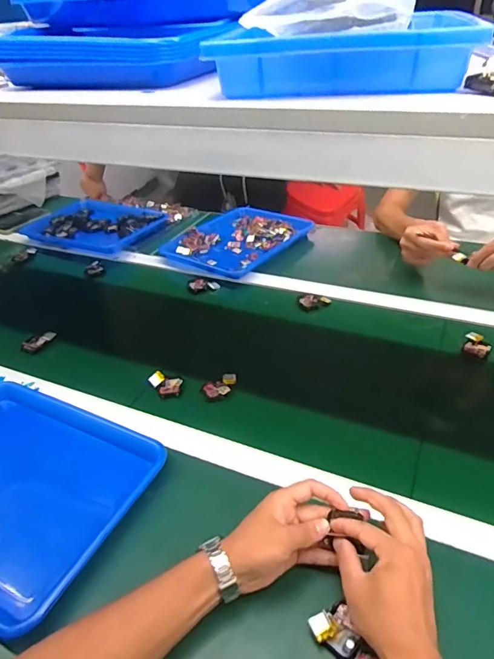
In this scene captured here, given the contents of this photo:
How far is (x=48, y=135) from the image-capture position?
46.8 cm

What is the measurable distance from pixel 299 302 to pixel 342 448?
333 millimetres

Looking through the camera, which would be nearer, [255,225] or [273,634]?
[273,634]

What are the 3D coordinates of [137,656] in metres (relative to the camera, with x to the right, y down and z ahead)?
(-0.092, 0.274, 0.389)

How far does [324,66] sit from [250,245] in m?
0.693

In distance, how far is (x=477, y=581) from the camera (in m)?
0.461

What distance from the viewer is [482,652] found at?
0.424 m

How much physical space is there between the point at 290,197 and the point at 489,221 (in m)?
0.856

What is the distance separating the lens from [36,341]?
815 millimetres

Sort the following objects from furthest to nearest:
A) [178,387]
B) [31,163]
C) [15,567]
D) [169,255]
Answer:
[31,163]
[169,255]
[178,387]
[15,567]

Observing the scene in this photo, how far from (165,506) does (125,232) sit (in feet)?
2.443

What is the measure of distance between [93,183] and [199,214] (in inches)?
20.34

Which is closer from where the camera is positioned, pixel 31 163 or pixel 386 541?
pixel 386 541

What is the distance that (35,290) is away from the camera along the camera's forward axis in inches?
44.78

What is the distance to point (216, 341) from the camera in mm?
1239

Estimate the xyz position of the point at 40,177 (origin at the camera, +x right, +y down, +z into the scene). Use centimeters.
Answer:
(-60.5, -44.7, 136.1)

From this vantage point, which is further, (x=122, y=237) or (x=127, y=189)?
(x=127, y=189)

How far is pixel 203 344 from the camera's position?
123.7 centimetres

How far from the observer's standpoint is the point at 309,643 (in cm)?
42.5

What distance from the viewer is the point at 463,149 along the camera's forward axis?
32.0 cm

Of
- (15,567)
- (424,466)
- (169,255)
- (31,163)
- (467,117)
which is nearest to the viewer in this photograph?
(467,117)

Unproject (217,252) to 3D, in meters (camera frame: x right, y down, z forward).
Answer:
(-0.068, -0.175, 1.050)

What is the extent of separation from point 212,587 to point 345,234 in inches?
33.25
